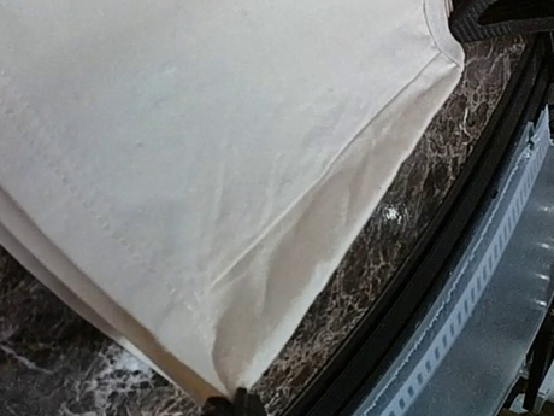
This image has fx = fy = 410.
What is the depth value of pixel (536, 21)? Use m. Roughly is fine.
Close to 0.17 meters.
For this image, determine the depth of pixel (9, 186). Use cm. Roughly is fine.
I'd estimate 8 centimeters.
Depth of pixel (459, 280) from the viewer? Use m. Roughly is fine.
Depth: 0.26 meters.
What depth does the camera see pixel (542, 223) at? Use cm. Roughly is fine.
Pixel (542, 223) sits about 42 centimeters away.
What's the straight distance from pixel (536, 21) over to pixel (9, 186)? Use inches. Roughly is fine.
approx 9 inches
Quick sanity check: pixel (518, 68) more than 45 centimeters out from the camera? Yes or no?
no
